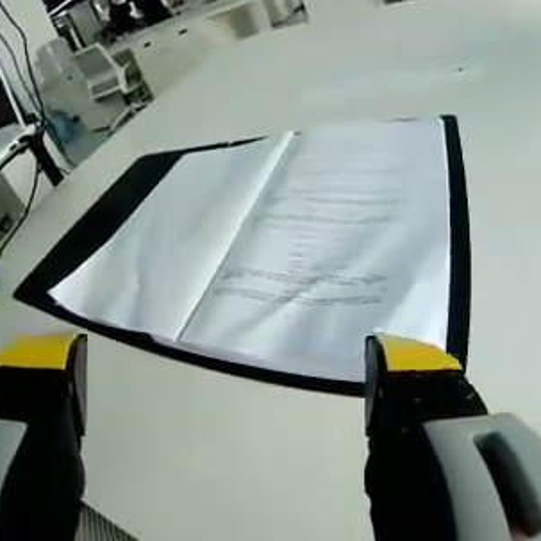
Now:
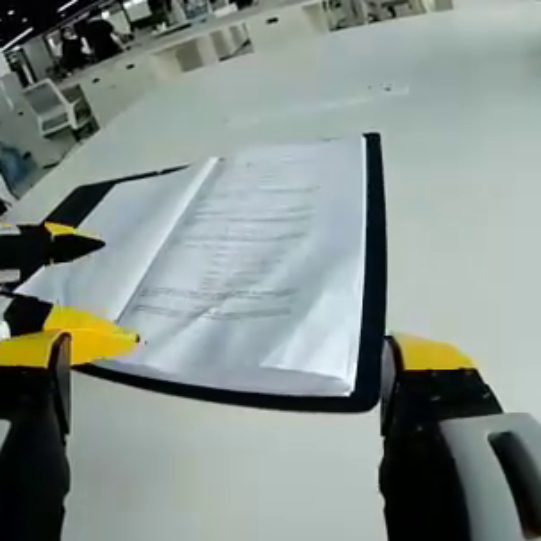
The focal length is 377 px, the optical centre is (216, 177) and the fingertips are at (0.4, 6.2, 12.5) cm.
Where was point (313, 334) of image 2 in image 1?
[407, 322]
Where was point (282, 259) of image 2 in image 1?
[371, 244]
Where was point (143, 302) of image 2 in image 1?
[228, 283]
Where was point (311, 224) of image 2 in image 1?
[397, 207]
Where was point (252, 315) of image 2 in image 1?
[344, 301]
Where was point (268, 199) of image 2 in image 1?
[351, 179]
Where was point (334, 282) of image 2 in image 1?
[424, 270]
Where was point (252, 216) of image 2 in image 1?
[336, 197]
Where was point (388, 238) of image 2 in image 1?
[470, 226]
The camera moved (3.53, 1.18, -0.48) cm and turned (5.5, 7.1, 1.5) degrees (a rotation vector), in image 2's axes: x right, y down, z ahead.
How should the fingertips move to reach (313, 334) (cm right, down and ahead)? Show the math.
Match in image 1: (407, 322)
Lens distortion: too large to triangulate
Depth ~ 19.9 cm
Right of the camera ~ 5.6 cm
Down from the camera ~ 9.0 cm
Offset = (right, down, depth) - fingertips = (5.6, 9.0, 19.9) - (0.4, 6.2, 12.5) = (5.2, 2.8, 7.4) cm
Between the fingers? no
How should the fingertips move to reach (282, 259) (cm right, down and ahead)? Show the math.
Match in image 1: (371, 244)
Lens distortion: too large to triangulate
Depth ~ 27.5 cm
Right of the camera ~ 5.0 cm
Down from the camera ~ 6.2 cm
Offset = (right, down, depth) - fingertips = (5.0, 6.2, 27.5) - (0.4, 6.2, 12.5) = (4.6, 0.0, 15.0) cm
Between the fingers? no
